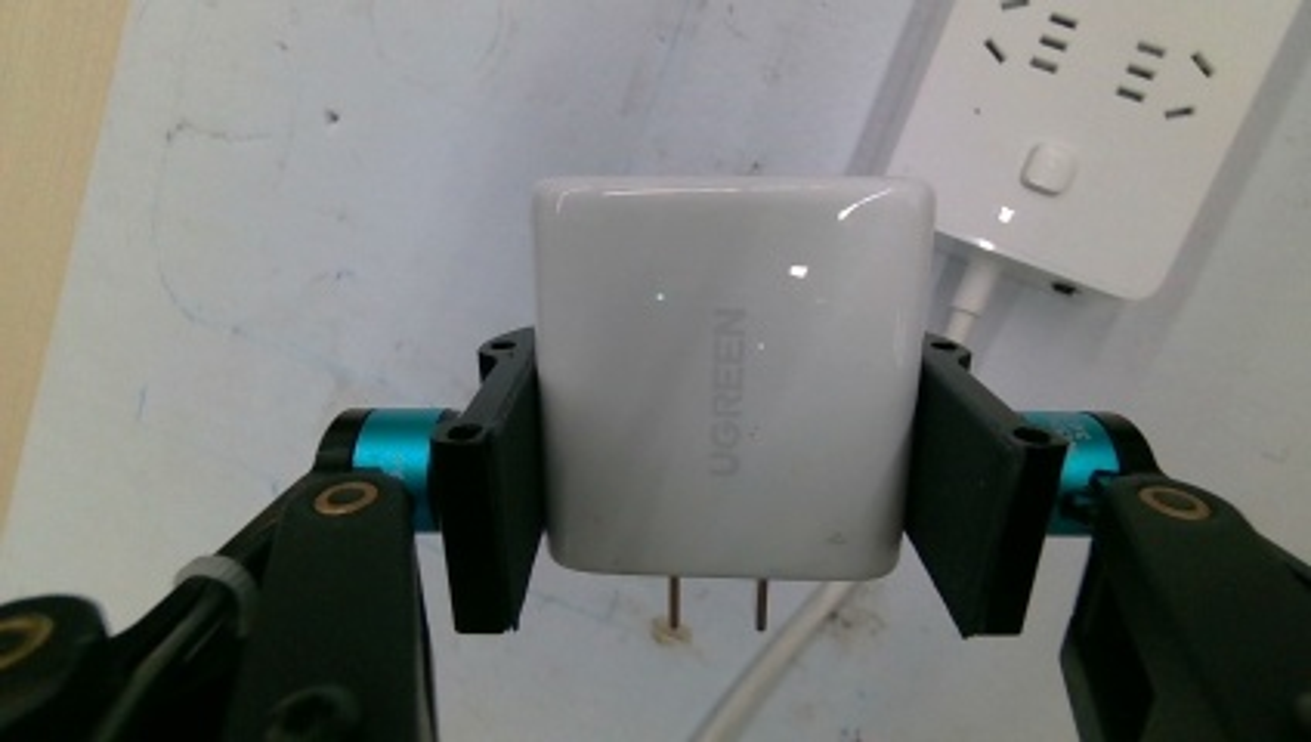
**Question:** I'd like to know the width of the small white plug adapter at pixel x=734, y=289.
Options: 5 centimeters | 10 centimeters
**Answer:** 5 centimeters

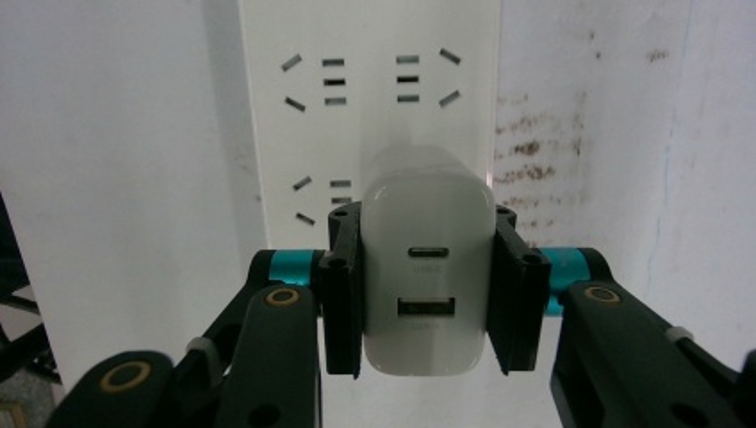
**Question:** I'd like to know the width of the white charger at pixel x=428, y=205. [cm]
**Answer:** 3 centimeters.

